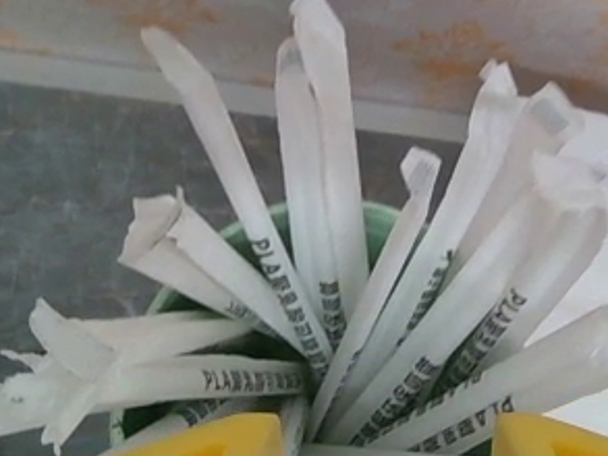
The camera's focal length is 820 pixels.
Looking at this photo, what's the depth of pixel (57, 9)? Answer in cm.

approximately 38.1 centimetres

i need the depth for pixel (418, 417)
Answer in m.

approximately 0.229 metres

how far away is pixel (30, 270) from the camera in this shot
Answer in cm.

approximately 36.6 centimetres

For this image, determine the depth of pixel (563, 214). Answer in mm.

approximately 174 millimetres

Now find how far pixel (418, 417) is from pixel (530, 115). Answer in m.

approximately 0.092 metres

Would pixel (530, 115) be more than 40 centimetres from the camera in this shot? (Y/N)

N

